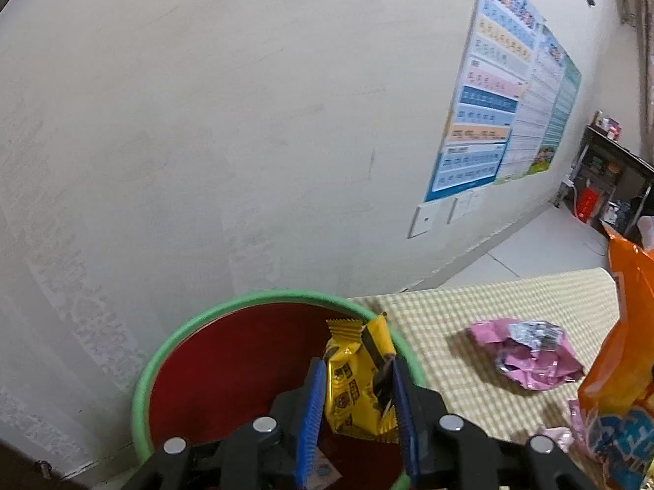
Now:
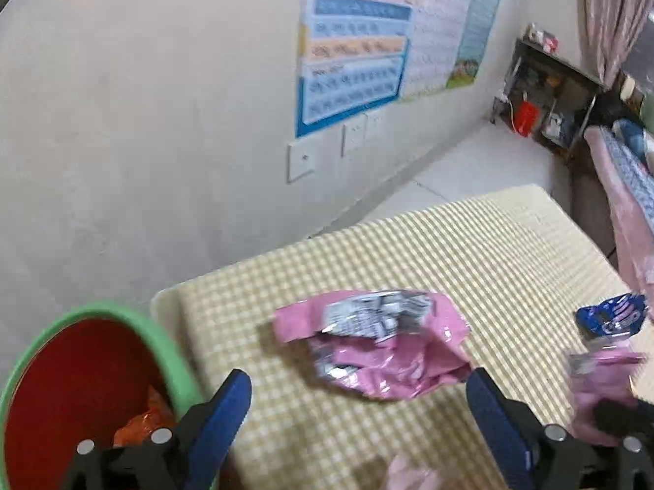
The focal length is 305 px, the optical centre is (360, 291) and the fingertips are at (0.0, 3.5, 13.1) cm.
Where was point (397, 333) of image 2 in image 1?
[540, 349]
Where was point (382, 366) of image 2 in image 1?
[530, 369]
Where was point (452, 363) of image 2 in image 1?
[572, 368]
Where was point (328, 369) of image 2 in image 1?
[501, 366]
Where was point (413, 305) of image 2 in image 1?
[551, 332]
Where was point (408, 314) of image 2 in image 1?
[549, 337]
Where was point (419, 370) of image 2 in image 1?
[553, 372]
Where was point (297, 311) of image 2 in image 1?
[485, 327]
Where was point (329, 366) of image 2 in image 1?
[501, 364]
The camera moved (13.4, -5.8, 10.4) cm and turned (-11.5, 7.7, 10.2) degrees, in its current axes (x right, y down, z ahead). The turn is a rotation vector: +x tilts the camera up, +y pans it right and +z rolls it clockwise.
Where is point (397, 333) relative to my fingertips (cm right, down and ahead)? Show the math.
Match in image 1: (540, 349)
Lens distortion: too large to triangulate
Depth by eye ≈ 20.5 cm
Right of the camera = (x - centre x) · depth / focal length = (397 - 360) · 20.5 / 305 = 2.5 cm
Down from the camera = (y - centre y) · depth / focal length = (333 - 291) · 20.5 / 305 = 2.8 cm
From the fingertips = (right, down, depth) - fingertips = (2.5, 2.8, 20.5) - (0.0, 3.5, 13.1) = (2.5, -0.7, 7.4) cm
Between the fingers? no
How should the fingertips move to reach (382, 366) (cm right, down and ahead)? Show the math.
Match in image 1: (530, 369)
Lens distortion: too large to triangulate
Depth by eye ≈ 20.7 cm
Right of the camera ≈ 1.5 cm
Down from the camera ≈ 5.3 cm
From the fingertips = (right, down, depth) - fingertips = (1.5, 5.3, 20.7) - (0.0, 3.5, 13.1) = (1.5, 1.8, 7.6) cm
Between the fingers? no
